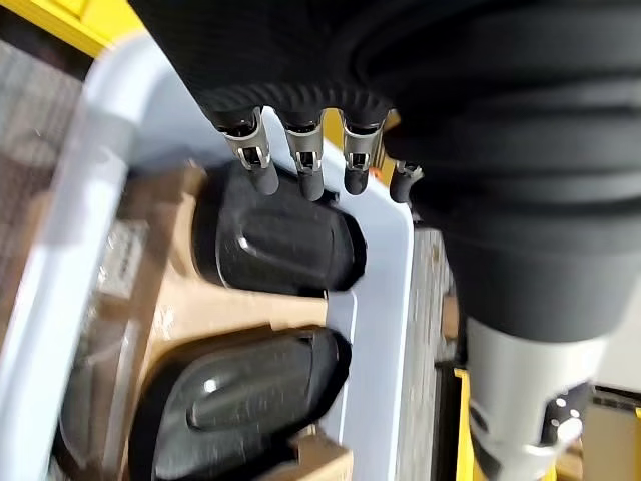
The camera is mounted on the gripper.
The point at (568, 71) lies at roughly 4.0cm from the camera.
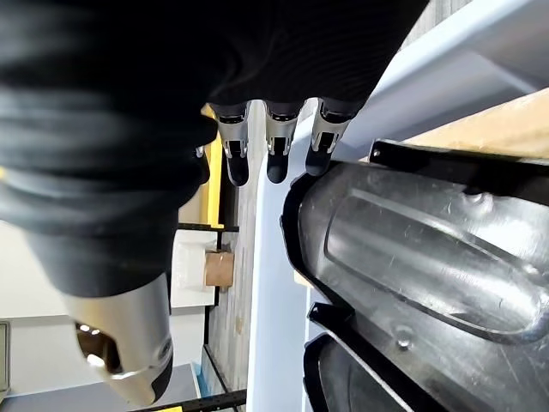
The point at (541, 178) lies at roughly 12.5cm from the camera.
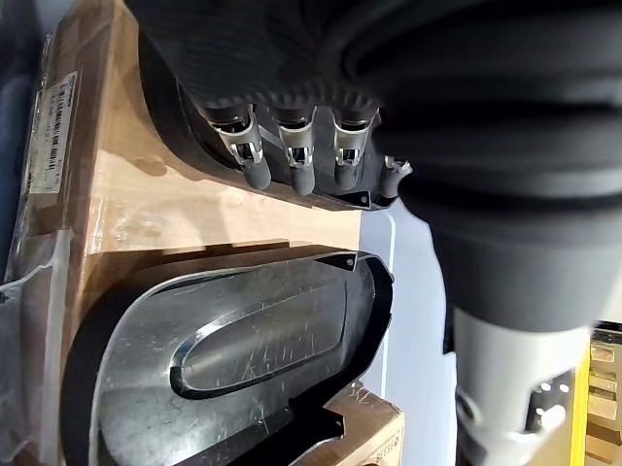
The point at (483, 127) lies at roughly 4.6cm from the camera.
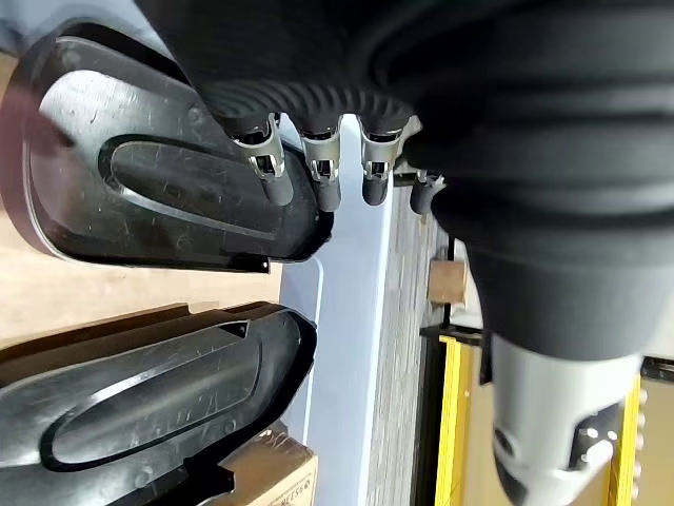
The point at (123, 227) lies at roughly 24.2cm from the camera.
